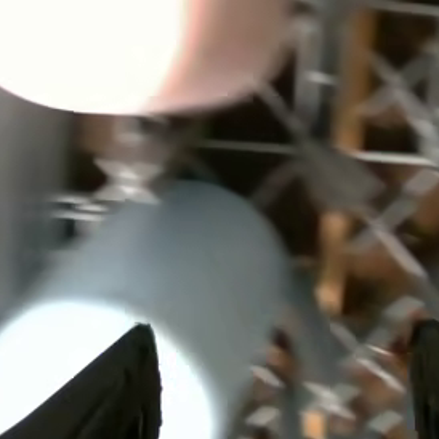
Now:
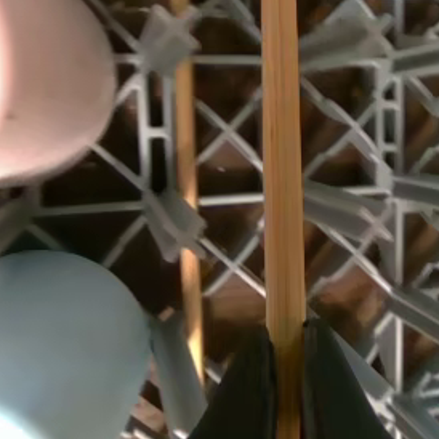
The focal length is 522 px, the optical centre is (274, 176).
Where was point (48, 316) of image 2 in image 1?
[202, 247]
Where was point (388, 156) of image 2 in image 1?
out of view
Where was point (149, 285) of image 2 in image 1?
[290, 231]
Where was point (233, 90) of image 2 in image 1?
[407, 41]
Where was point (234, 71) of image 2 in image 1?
[410, 21]
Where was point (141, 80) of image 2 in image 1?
[317, 21]
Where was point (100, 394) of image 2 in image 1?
[242, 332]
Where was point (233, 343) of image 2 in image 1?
[360, 301]
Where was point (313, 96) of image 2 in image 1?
out of view
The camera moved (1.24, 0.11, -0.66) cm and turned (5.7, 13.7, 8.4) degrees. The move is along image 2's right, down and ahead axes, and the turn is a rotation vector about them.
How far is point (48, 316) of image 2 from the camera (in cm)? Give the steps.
Same point in image 1: (202, 247)
Lens distortion: small
Without the rotation = (202, 247) rotated by (-5.7, -13.7, -8.4) degrees = (82, 327)
Shift in x = 82 − 48 = 34 px
Pixels from centre = 82 − 274 = -192 px
Depth = (focal length × move right − pixels from centre × move ahead) ÷ shift = (522 × 1.24 − (-192) × (-0.66)) ÷ 34 = (647.28 − 126.72) ÷ 34 = 520.56 ÷ 34 = 15.3 cm
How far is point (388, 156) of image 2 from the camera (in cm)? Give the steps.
Same point in image 1: out of view, so can't triangulate
Estimated depth ≈ 23.2 cm
